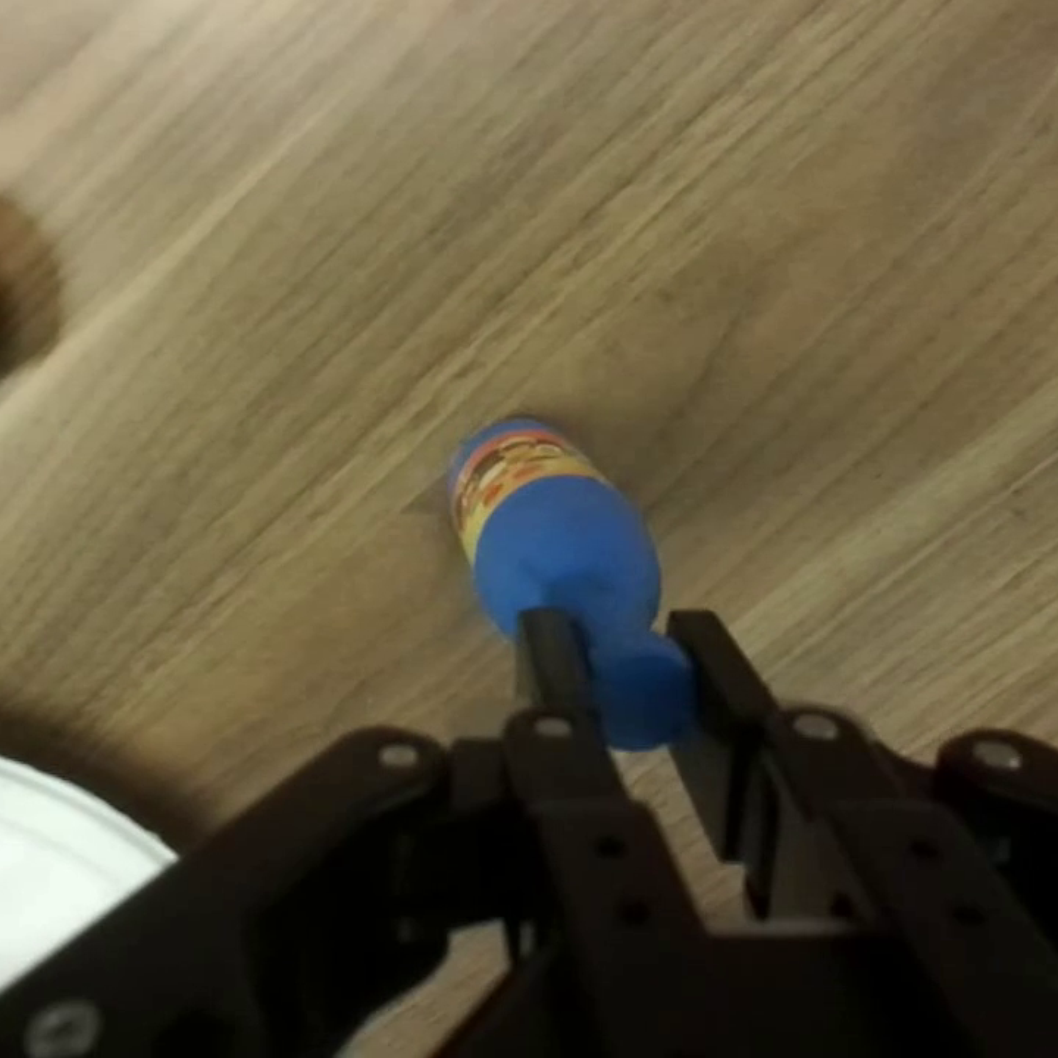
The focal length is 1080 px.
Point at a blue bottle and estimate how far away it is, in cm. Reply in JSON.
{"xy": [557, 541], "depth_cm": 18.7}
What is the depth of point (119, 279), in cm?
24.0
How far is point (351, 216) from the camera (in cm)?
23.5
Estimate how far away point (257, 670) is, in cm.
27.2
